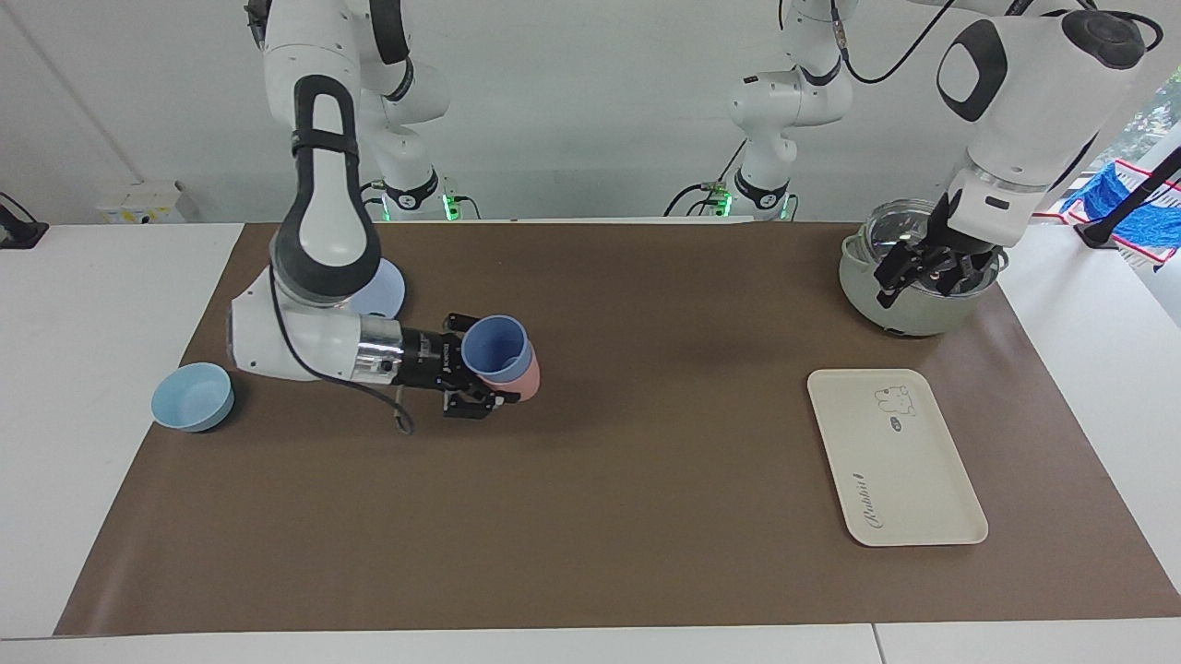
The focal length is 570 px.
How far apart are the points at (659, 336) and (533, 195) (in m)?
1.084
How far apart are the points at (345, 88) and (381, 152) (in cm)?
56.8
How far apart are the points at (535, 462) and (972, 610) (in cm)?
67.0
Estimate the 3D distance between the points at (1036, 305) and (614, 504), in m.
0.957
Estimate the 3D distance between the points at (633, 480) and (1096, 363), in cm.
91.4
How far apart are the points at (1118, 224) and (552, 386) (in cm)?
128.8
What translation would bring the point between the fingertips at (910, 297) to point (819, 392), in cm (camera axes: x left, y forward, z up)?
1.8, 25.1, -15.2
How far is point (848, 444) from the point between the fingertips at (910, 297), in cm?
30.5
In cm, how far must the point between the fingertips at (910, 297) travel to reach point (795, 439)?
31.6
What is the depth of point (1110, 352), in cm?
108.0
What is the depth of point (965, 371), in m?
1.044
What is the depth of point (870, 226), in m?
1.071
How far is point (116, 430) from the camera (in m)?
0.939
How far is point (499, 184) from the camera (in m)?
1.938
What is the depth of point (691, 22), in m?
1.521
